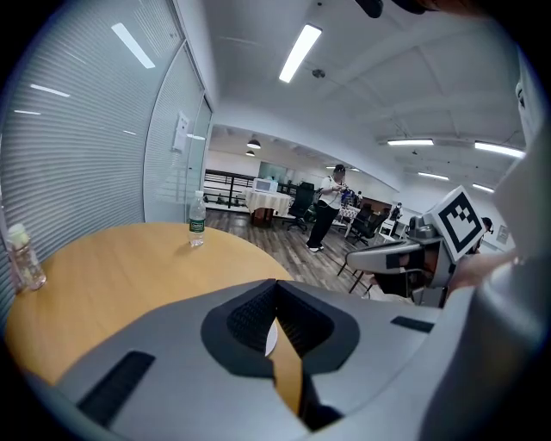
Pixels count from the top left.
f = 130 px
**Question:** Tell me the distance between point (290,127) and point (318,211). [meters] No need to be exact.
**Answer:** 2.4 metres

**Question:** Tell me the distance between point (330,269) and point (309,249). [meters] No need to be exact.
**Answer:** 0.6 metres

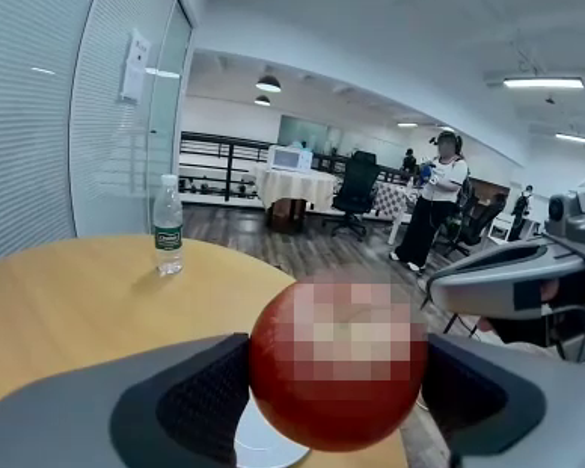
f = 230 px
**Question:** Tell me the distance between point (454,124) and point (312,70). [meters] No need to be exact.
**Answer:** 2.9 metres

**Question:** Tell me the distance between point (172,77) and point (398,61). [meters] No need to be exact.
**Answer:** 3.2 metres

